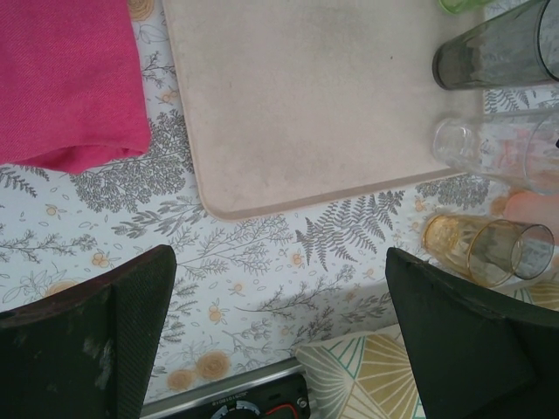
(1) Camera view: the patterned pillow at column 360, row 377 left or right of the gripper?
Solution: right
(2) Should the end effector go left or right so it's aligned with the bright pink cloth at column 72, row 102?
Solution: left
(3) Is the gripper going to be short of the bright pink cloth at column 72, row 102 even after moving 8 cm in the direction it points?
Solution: yes
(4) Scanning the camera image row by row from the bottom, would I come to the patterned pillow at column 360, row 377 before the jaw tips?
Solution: yes
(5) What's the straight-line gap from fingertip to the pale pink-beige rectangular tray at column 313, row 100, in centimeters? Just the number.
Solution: 28.0
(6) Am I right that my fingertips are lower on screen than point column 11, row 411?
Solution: no
